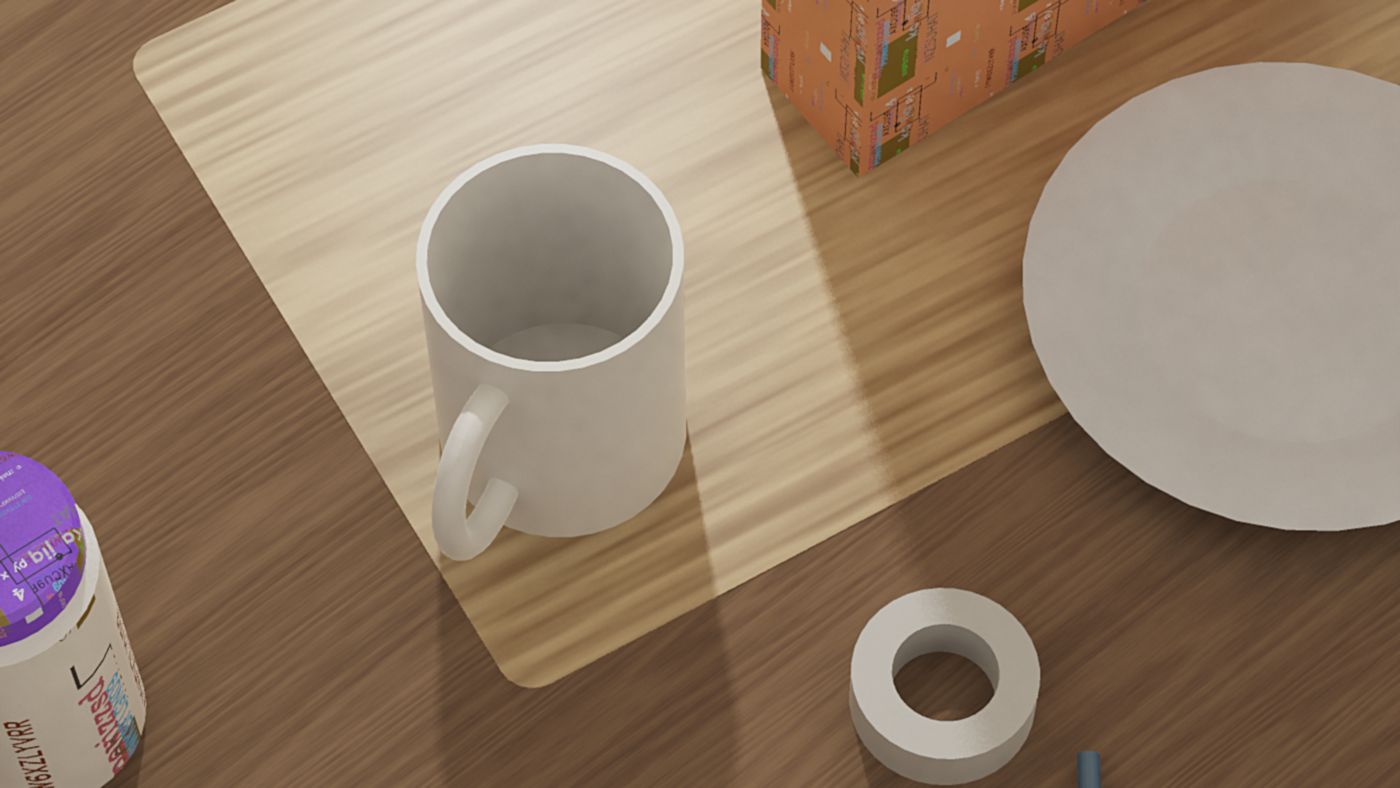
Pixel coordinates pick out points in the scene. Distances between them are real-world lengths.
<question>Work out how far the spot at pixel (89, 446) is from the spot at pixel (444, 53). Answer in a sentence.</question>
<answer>The vector from the spot at pixel (89, 446) to the spot at pixel (444, 53) has a length of 0.182 meters.</answer>
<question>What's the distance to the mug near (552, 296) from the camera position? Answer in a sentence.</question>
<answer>The mug near (552, 296) has a depth from the camera of 1.151 meters.</answer>
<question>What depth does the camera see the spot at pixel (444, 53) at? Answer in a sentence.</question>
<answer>The spot at pixel (444, 53) sits 1.222 meters from the camera.</answer>
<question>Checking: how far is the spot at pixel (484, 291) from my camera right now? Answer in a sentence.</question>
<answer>The distance from the camera to the spot at pixel (484, 291) comes out to 1.132 meters.</answer>
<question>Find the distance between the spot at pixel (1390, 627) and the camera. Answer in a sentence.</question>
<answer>From the look of it, the spot at pixel (1390, 627) is 1.116 meters from the camera.</answer>
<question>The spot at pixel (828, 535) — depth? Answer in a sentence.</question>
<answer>From the viewpoint of this photo, the spot at pixel (828, 535) is 1.132 meters away.</answer>
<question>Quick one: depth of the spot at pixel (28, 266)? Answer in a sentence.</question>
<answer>The camera sees the spot at pixel (28, 266) at a depth of 1.182 meters.</answer>
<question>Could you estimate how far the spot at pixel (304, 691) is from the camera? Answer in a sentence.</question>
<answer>The depth of the spot at pixel (304, 691) is 1.107 meters.</answer>
